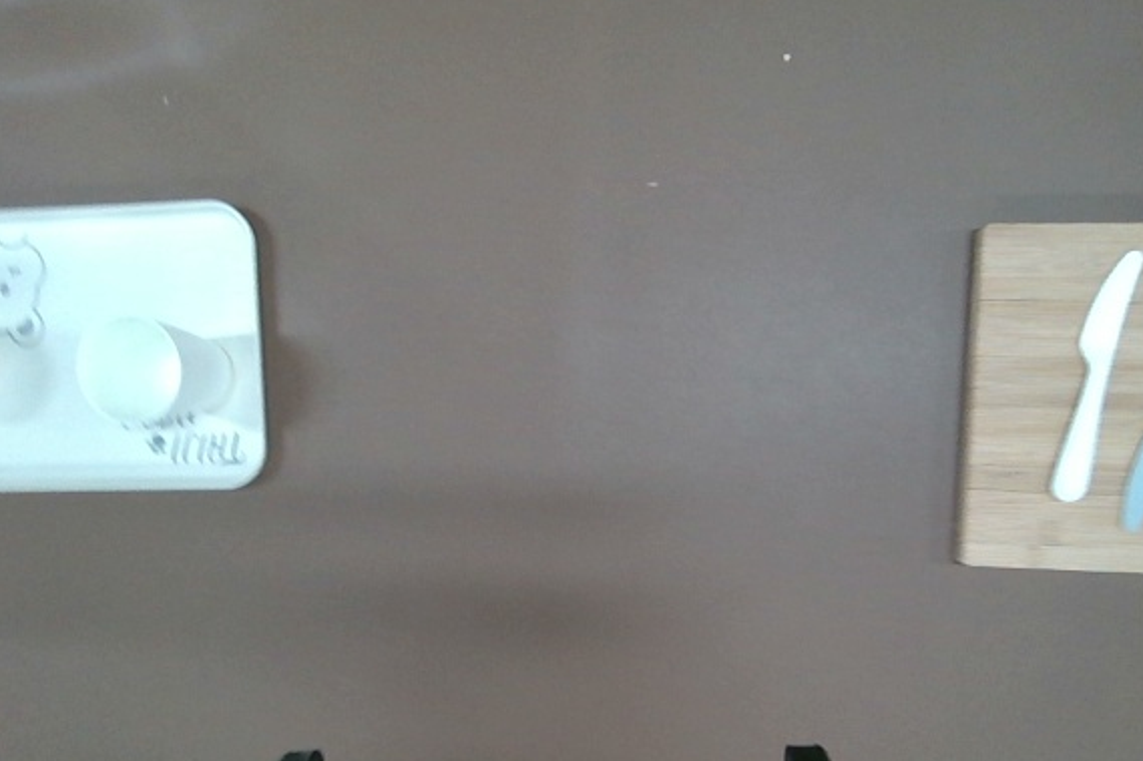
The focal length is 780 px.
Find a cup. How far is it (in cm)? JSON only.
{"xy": [145, 370], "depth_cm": 55.1}
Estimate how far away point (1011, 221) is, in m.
0.54
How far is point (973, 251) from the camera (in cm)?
54.3
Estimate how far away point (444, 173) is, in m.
0.58
